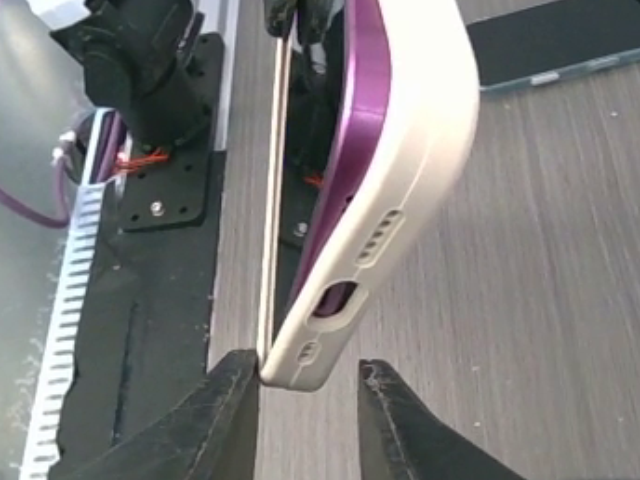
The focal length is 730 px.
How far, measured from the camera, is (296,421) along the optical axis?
444mm

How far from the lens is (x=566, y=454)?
0.392 metres

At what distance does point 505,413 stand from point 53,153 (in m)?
0.438

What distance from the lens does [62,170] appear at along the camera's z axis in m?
0.611

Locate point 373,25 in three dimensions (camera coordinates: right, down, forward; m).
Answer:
(0.007, -0.027, 0.093)

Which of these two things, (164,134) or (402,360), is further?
(164,134)

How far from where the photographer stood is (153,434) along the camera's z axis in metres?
0.097

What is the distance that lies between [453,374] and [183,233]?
23.0cm

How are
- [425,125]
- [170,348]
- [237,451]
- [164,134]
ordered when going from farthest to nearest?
[164,134], [170,348], [237,451], [425,125]

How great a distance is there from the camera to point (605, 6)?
552 millimetres

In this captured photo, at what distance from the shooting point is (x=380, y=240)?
0.096 metres

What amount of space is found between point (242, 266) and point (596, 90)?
278 mm

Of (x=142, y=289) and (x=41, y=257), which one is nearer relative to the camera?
(x=142, y=289)

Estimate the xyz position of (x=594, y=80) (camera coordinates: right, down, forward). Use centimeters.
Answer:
(19.5, -11.2, 52.4)

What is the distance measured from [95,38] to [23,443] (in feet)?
0.899

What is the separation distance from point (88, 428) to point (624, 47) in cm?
45.6

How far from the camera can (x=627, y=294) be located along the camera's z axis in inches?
17.03

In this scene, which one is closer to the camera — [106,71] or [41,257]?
[106,71]

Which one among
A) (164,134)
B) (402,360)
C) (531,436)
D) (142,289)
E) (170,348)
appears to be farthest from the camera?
(164,134)

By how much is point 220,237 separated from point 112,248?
0.087m

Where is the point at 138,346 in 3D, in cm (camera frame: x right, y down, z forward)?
(-12.6, 7.5, 50.2)

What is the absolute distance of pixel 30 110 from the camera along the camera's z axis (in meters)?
0.674

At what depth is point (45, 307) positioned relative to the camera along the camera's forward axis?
54.2 cm
